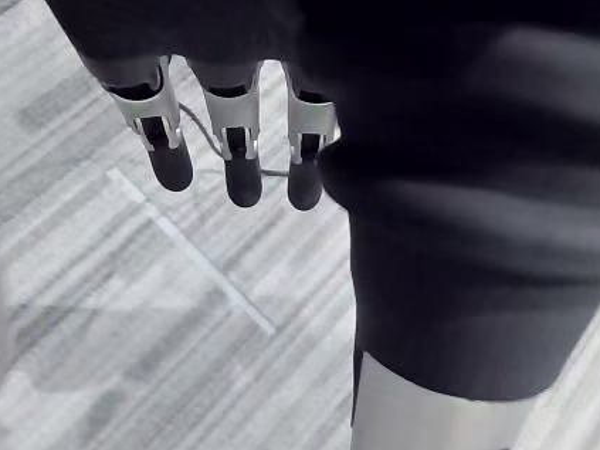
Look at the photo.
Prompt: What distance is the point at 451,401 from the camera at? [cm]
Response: 5.7 cm

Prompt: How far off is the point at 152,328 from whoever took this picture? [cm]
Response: 58.0 cm

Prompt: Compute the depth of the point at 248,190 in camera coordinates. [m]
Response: 0.213 m

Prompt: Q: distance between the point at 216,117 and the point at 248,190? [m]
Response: 0.070 m

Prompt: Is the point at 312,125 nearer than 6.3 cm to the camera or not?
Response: no

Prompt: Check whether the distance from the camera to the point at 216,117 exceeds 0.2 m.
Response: no

